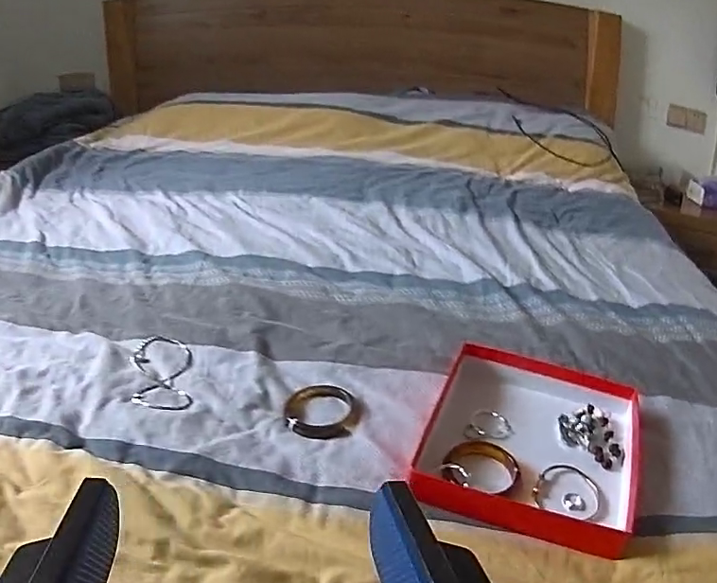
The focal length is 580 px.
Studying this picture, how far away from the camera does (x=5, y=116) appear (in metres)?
1.866

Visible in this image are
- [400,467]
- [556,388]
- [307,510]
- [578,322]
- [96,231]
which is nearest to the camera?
[307,510]

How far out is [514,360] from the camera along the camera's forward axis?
613 millimetres

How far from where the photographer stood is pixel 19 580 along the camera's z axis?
7.7cm

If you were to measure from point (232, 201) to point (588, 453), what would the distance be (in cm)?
84.5

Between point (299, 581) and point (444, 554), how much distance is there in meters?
0.342

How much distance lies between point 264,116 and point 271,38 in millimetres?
443

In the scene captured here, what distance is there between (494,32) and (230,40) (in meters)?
0.908

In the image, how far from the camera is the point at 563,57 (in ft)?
5.924

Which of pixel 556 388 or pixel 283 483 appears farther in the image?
pixel 556 388

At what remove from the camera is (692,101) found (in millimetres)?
1856

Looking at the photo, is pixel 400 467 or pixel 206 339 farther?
pixel 206 339

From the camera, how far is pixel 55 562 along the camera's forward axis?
0.083 m

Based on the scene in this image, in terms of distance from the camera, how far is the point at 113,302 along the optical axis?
75.2 centimetres

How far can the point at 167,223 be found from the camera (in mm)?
1010

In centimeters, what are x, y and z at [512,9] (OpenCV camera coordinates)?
(55.2, -94.2, 176.9)

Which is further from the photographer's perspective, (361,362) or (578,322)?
(578,322)

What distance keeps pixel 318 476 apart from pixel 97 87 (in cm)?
208.3

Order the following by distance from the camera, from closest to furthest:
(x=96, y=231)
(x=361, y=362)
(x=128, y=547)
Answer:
(x=128, y=547)
(x=361, y=362)
(x=96, y=231)

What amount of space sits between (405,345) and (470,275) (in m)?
0.241

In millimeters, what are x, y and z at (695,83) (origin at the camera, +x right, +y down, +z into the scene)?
(1293, -782, 1827)

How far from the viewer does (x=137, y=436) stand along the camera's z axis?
0.515 metres

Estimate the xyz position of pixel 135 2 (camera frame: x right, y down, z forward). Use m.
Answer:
(-0.764, -1.090, 1.855)
